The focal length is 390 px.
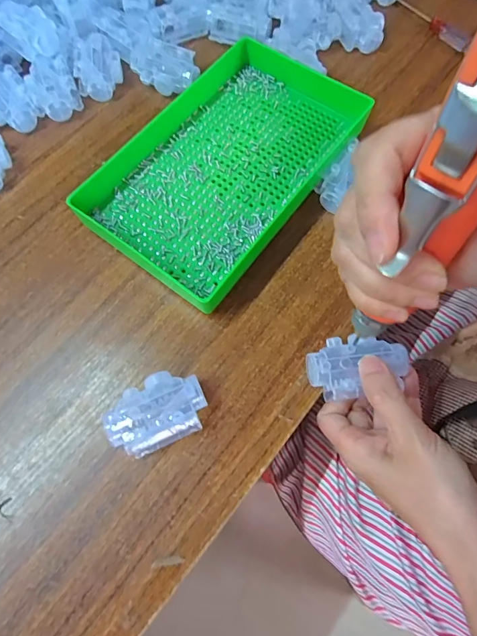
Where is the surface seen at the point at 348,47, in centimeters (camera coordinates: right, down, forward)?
(11.9, -29.4, 40.9)

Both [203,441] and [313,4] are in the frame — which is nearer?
[203,441]

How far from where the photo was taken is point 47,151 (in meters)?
0.37

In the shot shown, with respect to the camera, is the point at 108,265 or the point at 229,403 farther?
the point at 108,265

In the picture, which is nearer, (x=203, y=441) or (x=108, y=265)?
(x=203, y=441)

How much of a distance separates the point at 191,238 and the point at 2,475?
22.3 centimetres

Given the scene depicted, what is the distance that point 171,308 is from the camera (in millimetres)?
321

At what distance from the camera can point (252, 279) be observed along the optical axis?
0.33 m

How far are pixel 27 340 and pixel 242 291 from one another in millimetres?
177

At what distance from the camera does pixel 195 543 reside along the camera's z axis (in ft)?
0.88

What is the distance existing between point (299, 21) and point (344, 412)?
0.39 meters

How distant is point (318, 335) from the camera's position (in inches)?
12.37

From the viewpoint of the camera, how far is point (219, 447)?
0.942 ft

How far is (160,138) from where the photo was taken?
14.09 inches

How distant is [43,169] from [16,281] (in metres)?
0.12

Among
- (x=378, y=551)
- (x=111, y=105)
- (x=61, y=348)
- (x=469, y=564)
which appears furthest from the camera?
(x=111, y=105)

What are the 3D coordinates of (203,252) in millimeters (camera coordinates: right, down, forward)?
(-29, -55, 322)

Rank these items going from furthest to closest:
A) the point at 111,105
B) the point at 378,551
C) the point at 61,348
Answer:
the point at 111,105
the point at 378,551
the point at 61,348

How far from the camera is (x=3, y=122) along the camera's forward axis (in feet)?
1.20

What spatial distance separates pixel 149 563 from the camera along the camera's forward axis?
0.26 meters

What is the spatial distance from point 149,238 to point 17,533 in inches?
9.11

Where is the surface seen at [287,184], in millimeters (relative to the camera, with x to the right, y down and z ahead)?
(44, -120, 344)

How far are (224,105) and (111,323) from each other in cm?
23.8
